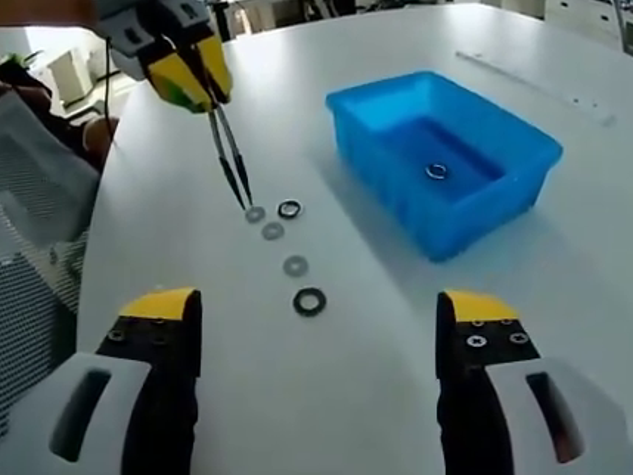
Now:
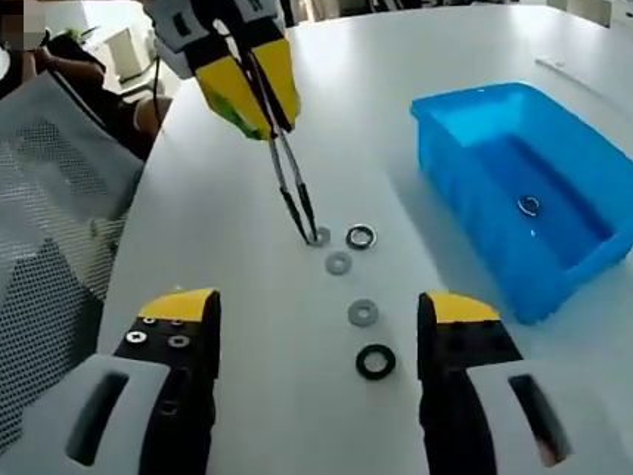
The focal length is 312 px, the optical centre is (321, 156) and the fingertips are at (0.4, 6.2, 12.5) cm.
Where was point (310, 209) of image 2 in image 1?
[246, 180]
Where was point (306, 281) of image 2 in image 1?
[246, 247]
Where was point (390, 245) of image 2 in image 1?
[314, 213]
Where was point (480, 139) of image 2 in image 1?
[392, 123]
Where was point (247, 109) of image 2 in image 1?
[191, 88]
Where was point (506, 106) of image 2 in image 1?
[415, 93]
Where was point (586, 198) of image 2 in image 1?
[491, 161]
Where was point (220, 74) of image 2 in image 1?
[168, 66]
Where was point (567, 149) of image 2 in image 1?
[470, 122]
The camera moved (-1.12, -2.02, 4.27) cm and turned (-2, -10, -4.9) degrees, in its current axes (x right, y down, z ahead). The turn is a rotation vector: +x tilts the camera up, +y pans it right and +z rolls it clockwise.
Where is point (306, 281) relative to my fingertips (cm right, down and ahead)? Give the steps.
Same point in image 1: (246, 247)
Lens distortion: small
Corrected for the turn = (246, 247) rotated by (2, 10, 4.9) degrees = (295, 229)
Parallax in y = 229 - 281 = -52 px
Pixels from centre = 229 - 156 = 73 px
Depth = (focal length * move down - pixels from centre * move ahead) / parallax = (312 * (-2.02) - 73 * 4.27) / (-52) = (-630.24 - 311.71) / (-52) = -941.95 / (-52) = 18.1 cm
Right of the camera: about -0.9 cm
Down from the camera: about 7.7 cm
From the fingertips = (right, down, depth) - fingertips = (-0.9, 7.7, 18.1) - (0.4, 6.2, 12.5) = (-1.3, 1.5, 5.6) cm
Is that point where the fingertips would close? no
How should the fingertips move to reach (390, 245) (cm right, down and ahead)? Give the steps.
Same point in image 1: (314, 213)
Lens distortion: too large to triangulate
Estimated depth: about 18.6 cm
Right of the camera: about 4.3 cm
Down from the camera: about 5.6 cm
From the fingertips = (right, down, depth) - fingertips = (4.3, 5.6, 18.6) - (0.4, 6.2, 12.5) = (3.9, -0.6, 6.1) cm
Is that point where the fingertips would close? no
